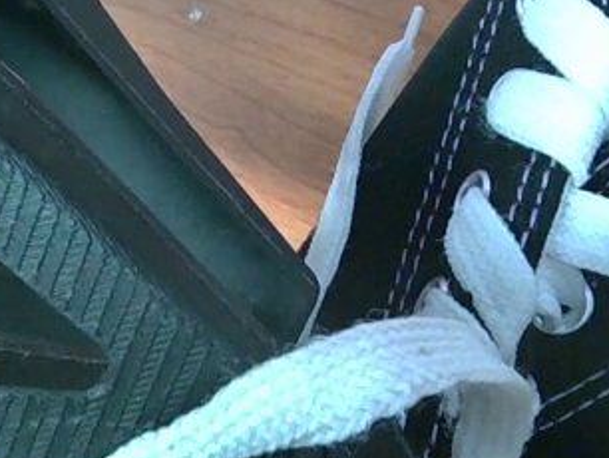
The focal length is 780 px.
pixel (279,76) z distance from camera - 18.8 cm
pixel (424,365) depth - 8.4 cm
pixel (68,451) vs pixel (148,40) closest - pixel (68,451)
pixel (534,206) camera distance - 10.0 cm
